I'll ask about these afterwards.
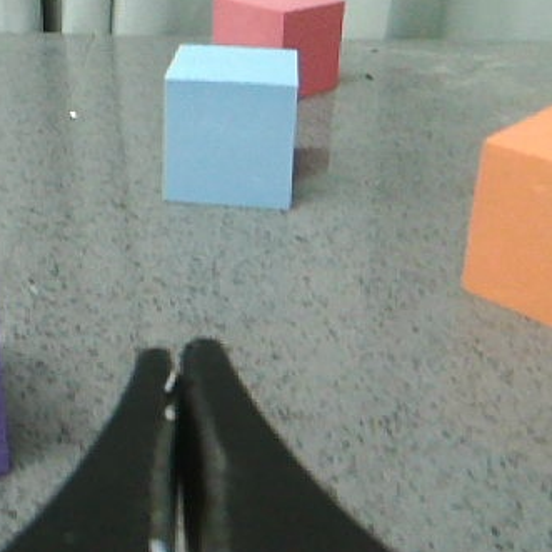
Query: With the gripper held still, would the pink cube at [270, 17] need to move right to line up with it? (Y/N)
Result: N.
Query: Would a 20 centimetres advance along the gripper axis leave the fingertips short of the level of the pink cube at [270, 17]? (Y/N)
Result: Y.
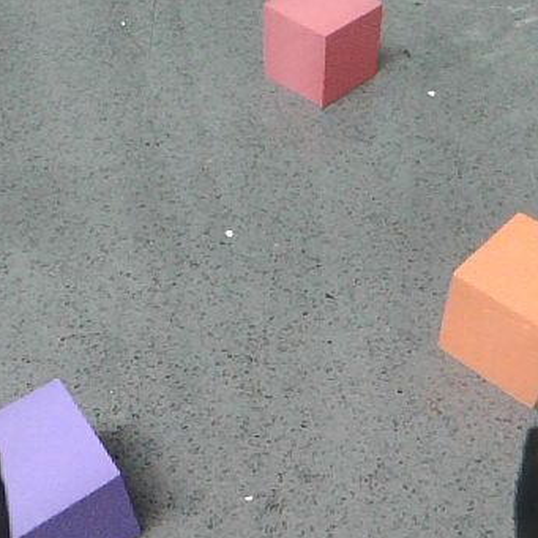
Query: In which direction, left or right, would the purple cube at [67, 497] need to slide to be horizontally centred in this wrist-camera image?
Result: right
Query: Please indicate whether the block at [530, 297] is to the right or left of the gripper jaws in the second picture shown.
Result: right
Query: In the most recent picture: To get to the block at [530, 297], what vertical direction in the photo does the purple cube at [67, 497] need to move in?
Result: up
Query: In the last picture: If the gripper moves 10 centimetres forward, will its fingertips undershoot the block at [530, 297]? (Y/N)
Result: Y.
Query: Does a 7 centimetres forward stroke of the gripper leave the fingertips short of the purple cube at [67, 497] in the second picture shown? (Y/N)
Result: Y.
